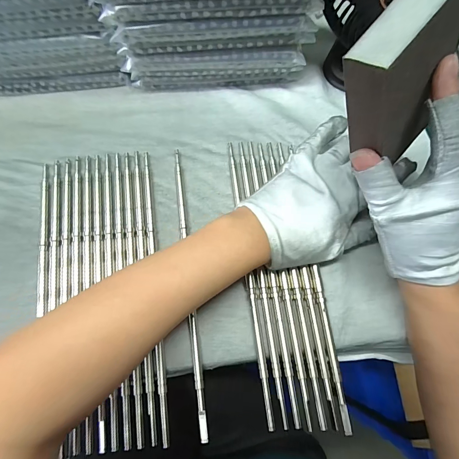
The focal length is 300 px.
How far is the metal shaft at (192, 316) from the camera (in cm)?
28.0
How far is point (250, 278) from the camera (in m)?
0.28
